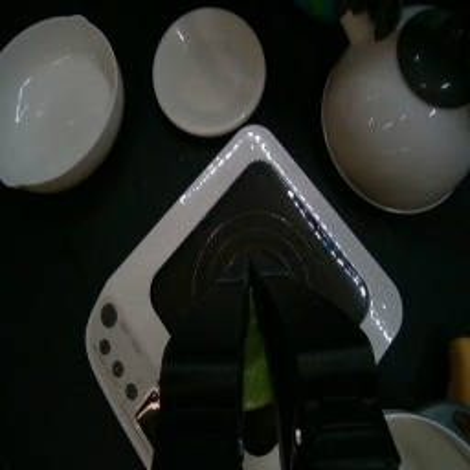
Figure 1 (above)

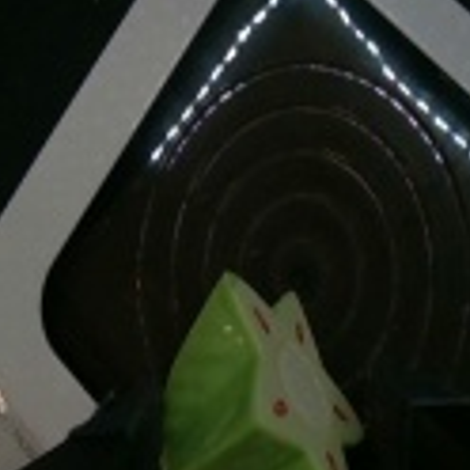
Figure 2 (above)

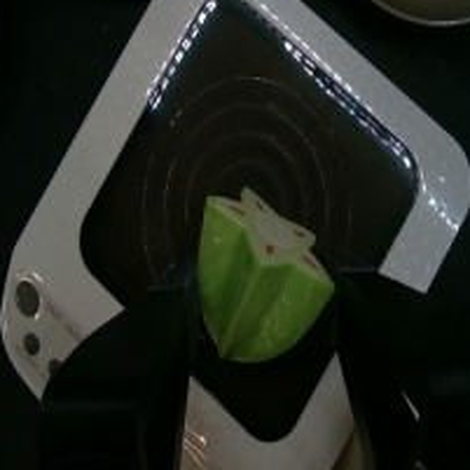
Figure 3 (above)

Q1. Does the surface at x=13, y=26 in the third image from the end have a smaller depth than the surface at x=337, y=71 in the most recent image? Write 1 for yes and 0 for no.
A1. 0

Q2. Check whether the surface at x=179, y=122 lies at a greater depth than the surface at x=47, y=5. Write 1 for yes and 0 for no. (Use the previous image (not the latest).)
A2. 0

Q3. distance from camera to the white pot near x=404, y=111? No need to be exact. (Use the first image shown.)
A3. Around 19 cm

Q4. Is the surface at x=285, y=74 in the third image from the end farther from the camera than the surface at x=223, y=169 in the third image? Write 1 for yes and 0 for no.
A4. 1

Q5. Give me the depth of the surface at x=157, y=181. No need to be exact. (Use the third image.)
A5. Around 15 cm

